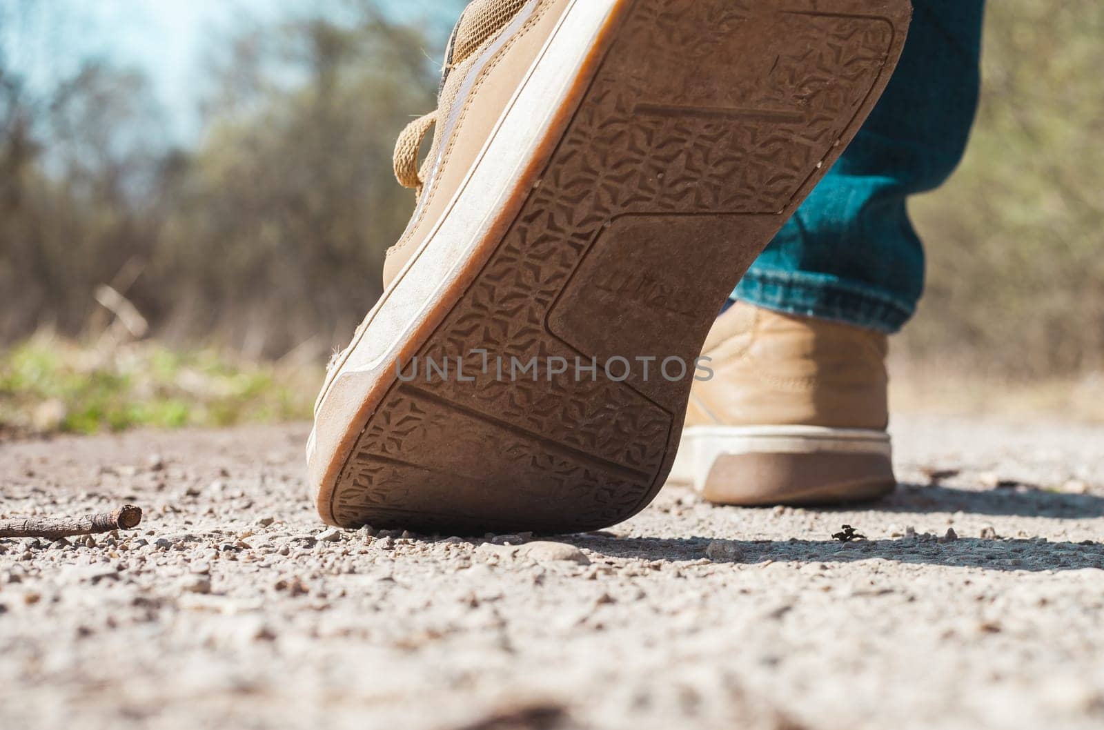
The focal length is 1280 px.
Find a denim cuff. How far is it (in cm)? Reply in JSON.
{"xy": [825, 298], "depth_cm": 49.2}
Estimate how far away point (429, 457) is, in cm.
38.6
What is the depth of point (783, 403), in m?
0.496
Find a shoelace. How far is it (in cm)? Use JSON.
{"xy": [412, 150], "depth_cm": 42.5}
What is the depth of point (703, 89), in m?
0.353
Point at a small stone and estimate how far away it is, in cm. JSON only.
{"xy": [555, 553], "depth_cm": 37.1}
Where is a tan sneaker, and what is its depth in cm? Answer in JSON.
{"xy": [787, 413], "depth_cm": 49.4}
